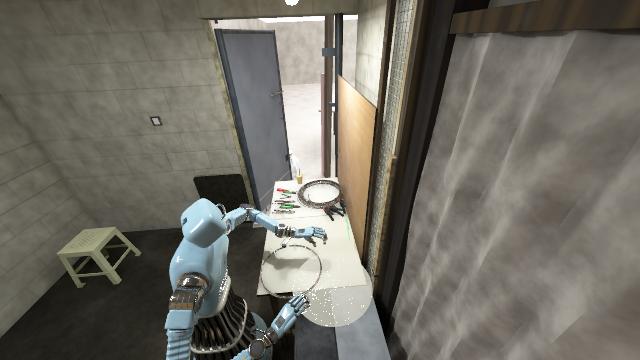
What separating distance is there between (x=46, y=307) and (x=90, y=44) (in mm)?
2226

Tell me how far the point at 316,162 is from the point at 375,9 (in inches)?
112.66

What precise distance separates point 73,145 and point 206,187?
120.1 centimetres

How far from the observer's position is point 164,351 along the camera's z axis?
5.405 feet

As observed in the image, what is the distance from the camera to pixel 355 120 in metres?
1.368

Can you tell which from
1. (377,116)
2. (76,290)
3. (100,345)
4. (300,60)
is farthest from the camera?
(300,60)

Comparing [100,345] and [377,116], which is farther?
[100,345]

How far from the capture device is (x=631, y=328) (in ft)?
0.933

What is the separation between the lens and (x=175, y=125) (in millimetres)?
2112

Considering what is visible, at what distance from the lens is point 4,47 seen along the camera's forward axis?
1711mm

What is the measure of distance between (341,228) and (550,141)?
1378 millimetres

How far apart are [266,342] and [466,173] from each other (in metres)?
0.952

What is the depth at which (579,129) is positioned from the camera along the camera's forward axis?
1.065 feet

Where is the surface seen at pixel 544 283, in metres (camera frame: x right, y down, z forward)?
(0.393, 0.181, 0.399)

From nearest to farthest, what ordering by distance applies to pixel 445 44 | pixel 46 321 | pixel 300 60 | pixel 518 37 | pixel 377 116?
pixel 518 37 < pixel 445 44 < pixel 377 116 < pixel 46 321 < pixel 300 60

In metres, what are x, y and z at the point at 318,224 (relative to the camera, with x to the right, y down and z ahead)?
(-0.011, 0.333, 1.703)

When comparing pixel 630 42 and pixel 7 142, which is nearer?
pixel 630 42

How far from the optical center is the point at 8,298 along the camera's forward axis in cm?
182.9

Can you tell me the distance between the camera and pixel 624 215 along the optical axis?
28.1cm

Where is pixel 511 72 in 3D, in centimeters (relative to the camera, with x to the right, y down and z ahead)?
(36.4, -20.4, 43.3)

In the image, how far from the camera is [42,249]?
6.830ft

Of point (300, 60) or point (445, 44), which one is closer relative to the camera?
point (445, 44)

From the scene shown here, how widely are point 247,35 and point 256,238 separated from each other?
2.021 meters
